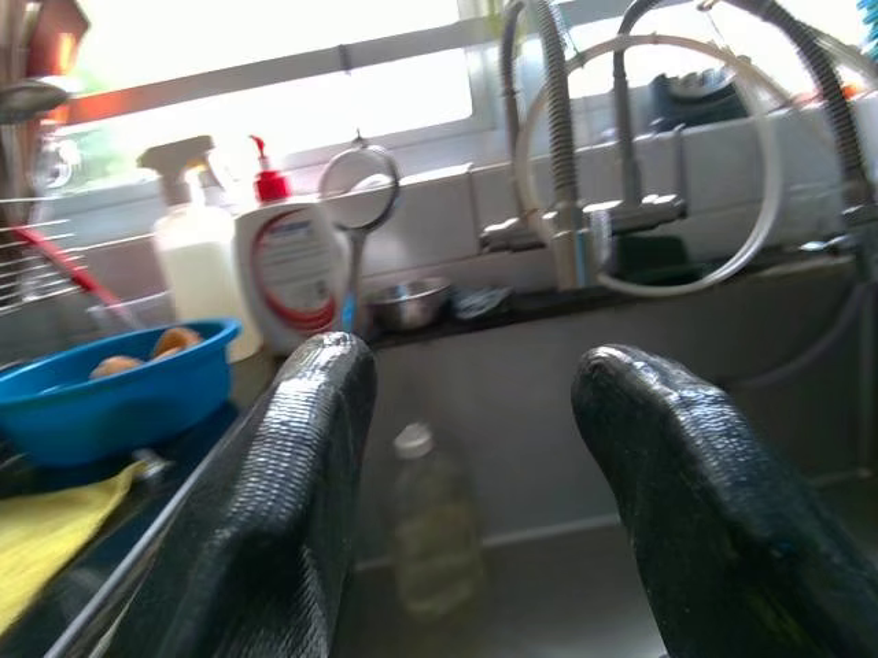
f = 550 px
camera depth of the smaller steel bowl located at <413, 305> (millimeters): 494
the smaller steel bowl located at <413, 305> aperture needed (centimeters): 7.2
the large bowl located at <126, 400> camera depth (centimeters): 31.9
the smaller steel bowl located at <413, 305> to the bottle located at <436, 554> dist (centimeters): 22.3
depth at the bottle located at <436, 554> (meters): 0.481
